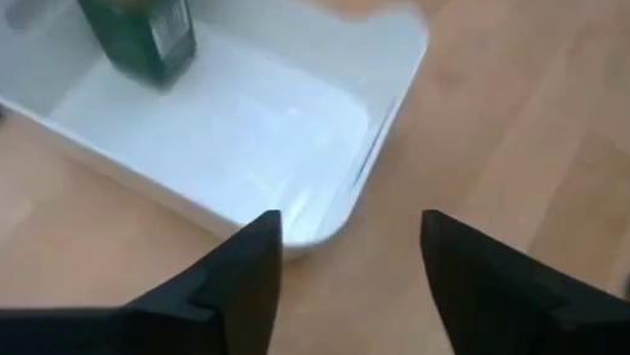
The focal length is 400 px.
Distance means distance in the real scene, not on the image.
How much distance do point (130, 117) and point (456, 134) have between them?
21.2 centimetres

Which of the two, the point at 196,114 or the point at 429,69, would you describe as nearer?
the point at 196,114

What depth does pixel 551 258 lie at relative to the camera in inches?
9.65

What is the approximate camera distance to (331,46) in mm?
251

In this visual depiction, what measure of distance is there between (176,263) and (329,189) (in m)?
0.10

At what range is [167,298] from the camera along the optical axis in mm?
61

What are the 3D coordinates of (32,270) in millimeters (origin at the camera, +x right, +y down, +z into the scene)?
(-148, 49, 208)

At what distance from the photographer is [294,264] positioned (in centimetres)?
22.6

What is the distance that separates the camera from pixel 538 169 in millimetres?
268

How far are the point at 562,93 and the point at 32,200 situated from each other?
0.36m

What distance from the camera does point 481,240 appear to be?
0.279 ft

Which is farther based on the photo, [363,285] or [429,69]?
[429,69]

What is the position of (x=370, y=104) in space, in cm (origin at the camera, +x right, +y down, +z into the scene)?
(3.7, -4.9, 26.8)

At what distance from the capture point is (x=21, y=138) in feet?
0.77

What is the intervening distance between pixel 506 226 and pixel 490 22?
16.9cm

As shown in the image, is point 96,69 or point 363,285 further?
point 96,69

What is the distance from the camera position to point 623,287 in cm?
24.3
